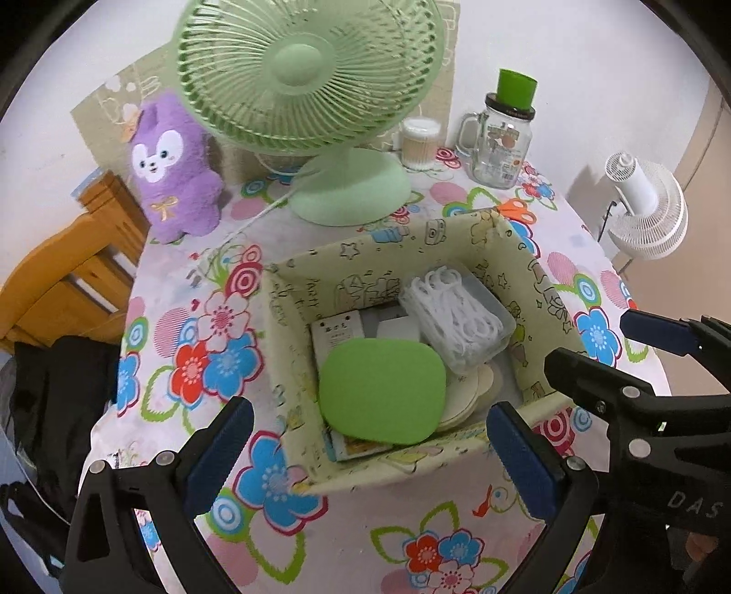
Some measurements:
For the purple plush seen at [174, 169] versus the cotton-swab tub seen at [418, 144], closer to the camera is the purple plush.
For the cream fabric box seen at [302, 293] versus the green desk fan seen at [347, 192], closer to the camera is the cream fabric box.
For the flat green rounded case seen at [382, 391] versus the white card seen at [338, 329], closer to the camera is the flat green rounded case.
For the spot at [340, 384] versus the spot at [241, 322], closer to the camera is the spot at [340, 384].
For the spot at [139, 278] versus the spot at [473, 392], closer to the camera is the spot at [473, 392].
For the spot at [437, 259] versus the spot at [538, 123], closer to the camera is the spot at [437, 259].
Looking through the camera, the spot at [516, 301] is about 20.5 centimetres away.
